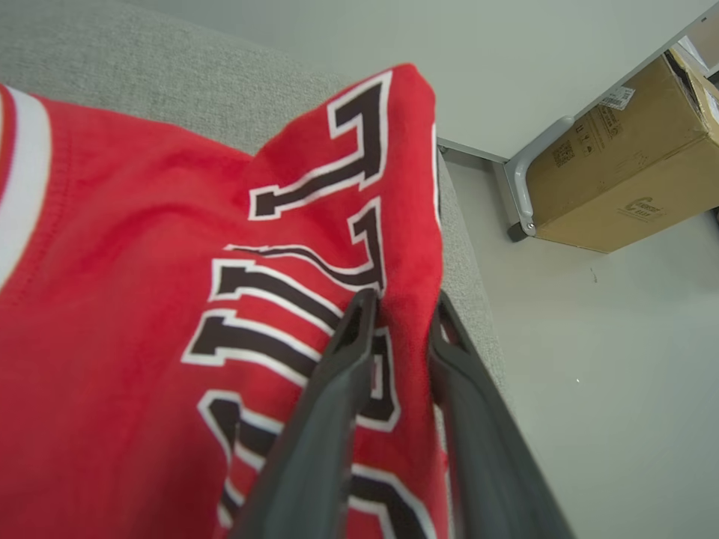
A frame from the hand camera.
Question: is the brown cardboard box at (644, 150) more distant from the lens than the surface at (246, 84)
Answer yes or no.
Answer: Yes.

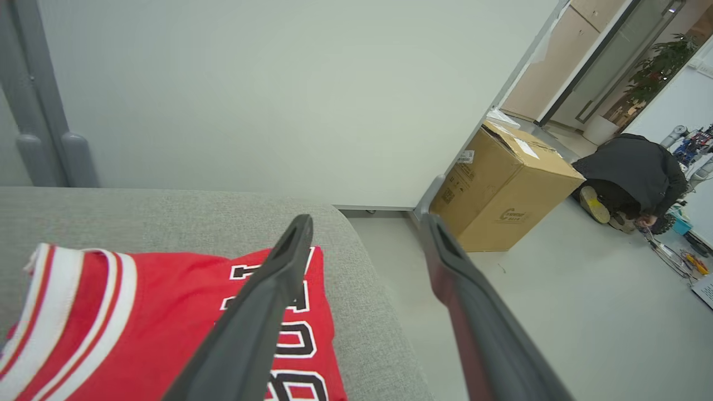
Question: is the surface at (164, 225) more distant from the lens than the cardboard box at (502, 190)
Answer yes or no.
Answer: No.

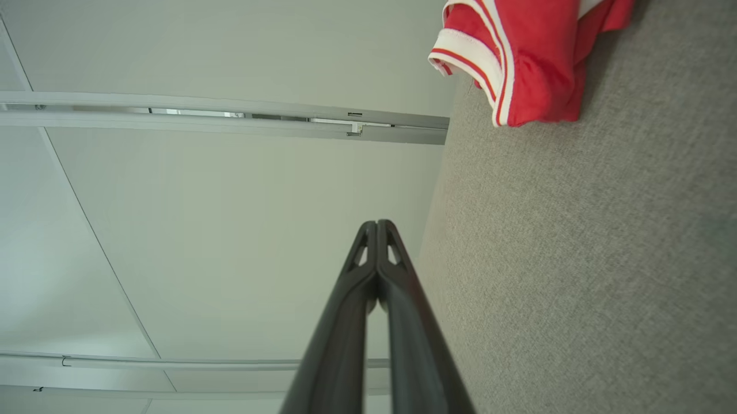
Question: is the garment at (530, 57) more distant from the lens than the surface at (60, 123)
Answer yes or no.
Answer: No.

